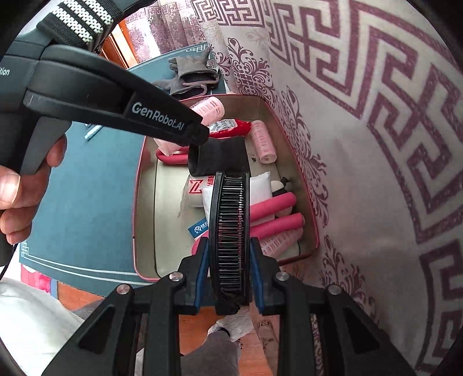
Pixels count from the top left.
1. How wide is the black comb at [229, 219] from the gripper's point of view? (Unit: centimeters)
2.6 centimeters.
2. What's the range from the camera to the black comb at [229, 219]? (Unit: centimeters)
11.7 centimeters.
